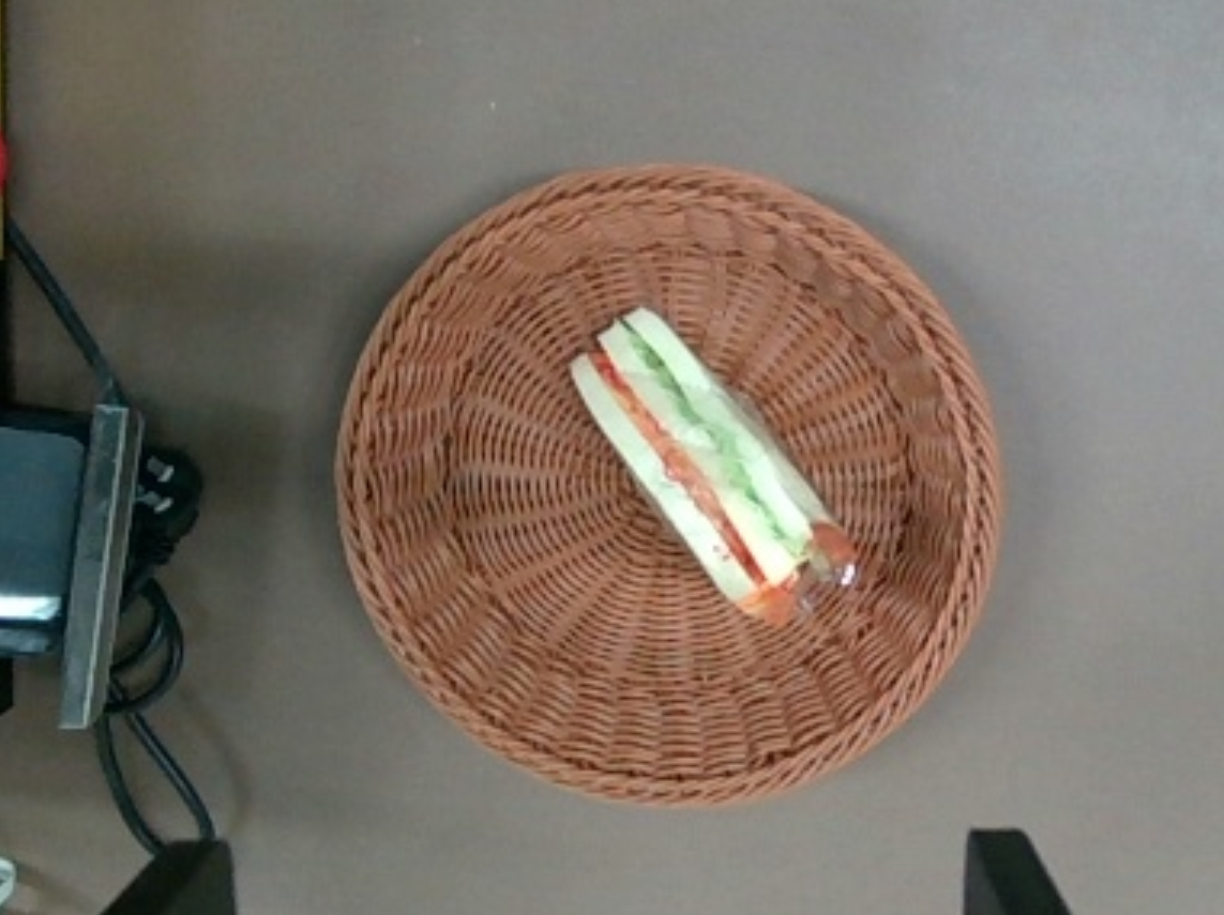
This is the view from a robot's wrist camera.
Q: the spot where the sandwich at 708,460 is: what camera-relative move (left/right, up/down, forward/back) gets the round reddish-brown wicker basket at 432,573 there? (Unit: centimetres)
A: right by 13.4, up by 5.5, back by 8.7
Q: Does the round reddish-brown wicker basket at 432,573 span less than 23 cm in width?
A: No
